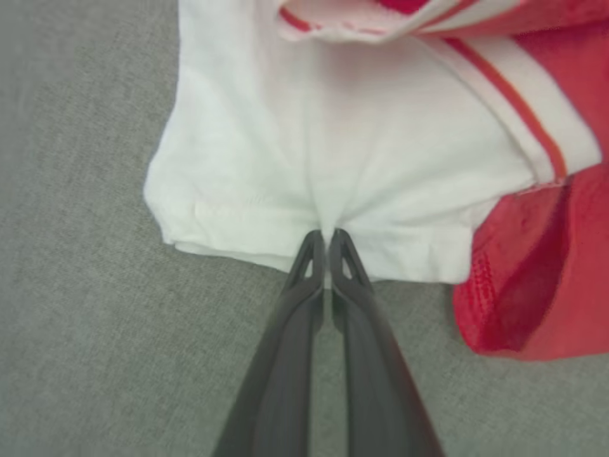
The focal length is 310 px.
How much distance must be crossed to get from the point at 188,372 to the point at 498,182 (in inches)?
5.13

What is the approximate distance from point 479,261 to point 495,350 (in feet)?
0.10

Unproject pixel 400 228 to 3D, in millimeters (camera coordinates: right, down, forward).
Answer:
(33, 0, 105)

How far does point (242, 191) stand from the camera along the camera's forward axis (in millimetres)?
108

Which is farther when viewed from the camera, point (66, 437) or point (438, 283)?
point (66, 437)

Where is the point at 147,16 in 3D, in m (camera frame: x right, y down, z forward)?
(-0.055, -0.074, 0.104)

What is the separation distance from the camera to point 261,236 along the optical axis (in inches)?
4.27

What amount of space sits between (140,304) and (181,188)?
0.05 metres

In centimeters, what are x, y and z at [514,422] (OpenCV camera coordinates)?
(8.0, 7.4, 11.4)

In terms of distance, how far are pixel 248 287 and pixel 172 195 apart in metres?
0.04

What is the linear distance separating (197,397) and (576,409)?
14.7 cm

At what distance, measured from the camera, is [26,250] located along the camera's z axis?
11.9 centimetres

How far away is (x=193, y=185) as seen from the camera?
0.11 m

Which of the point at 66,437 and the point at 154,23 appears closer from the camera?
the point at 154,23

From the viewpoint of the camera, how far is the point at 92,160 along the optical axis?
0.367 ft

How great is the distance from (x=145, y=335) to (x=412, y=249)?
0.10m

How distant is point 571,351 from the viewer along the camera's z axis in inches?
4.05

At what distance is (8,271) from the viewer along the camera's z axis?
0.12 metres

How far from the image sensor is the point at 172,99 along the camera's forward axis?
0.11 meters

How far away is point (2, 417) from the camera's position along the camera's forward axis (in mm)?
130
